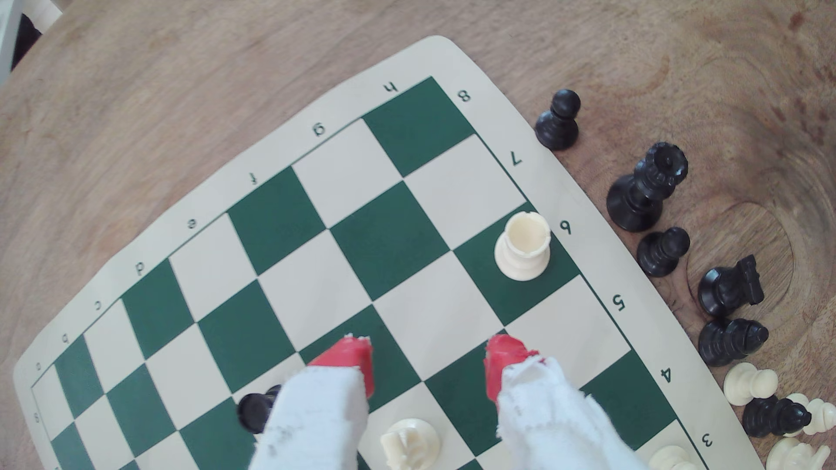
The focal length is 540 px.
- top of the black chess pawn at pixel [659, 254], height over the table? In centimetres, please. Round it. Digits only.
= 3
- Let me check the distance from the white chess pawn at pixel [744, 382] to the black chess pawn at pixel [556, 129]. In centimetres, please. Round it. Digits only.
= 13
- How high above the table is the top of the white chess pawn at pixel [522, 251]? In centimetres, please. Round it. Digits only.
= 3
